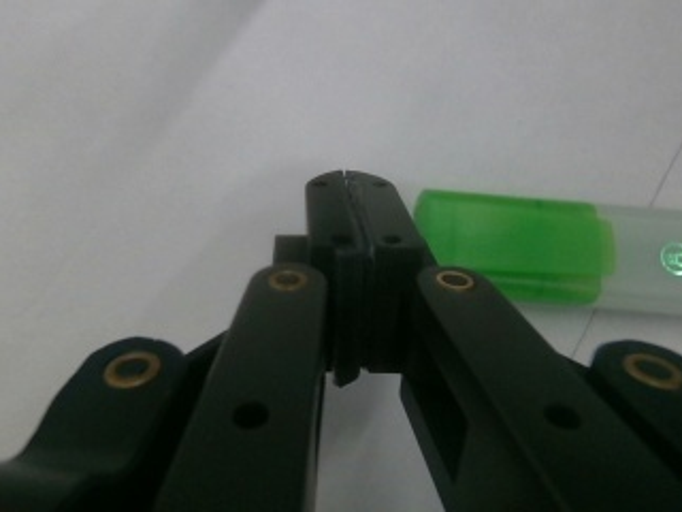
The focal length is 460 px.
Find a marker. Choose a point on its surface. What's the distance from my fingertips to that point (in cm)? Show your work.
Where the fingertips would meet: pixel (333, 236), depth: about 10.8 cm
Marker: pixel (672, 261), depth: about 10.2 cm
Ahead = object depth - fingertip depth = 10.2 - 10.8 = -0.6 cm
Right of the fingertips: about 7.5 cm
Down from the fingertips: about 0.6 cm
Distance = sqrt(ahead^2 + right^2 + down^2) = sqrt((-0.6)^2 + 7.5^2 + 0.6^2) = 7.5 cm
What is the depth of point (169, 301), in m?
0.110
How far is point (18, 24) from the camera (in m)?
0.126
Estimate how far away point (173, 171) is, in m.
0.118
